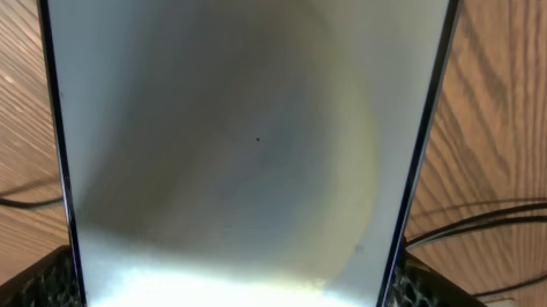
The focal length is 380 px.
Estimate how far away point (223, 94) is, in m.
0.07
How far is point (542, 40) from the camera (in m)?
0.16
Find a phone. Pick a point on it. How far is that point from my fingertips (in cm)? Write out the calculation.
Where the fingertips would meet: at (235, 268), depth ≈ 9.5 cm
Phone: at (246, 42), depth ≈ 6.9 cm
Ahead = object depth - fingertip depth = 6.9 - 9.5 = -2.6 cm
Right of the fingertips ≈ 0.2 cm
Down from the fingertips ≈ -5.1 cm
Total distance = √(ahead² + right² + down²) = √((-2.6)² + 0.2² + (-5.1)²) = 5.7 cm
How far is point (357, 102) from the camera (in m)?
0.07
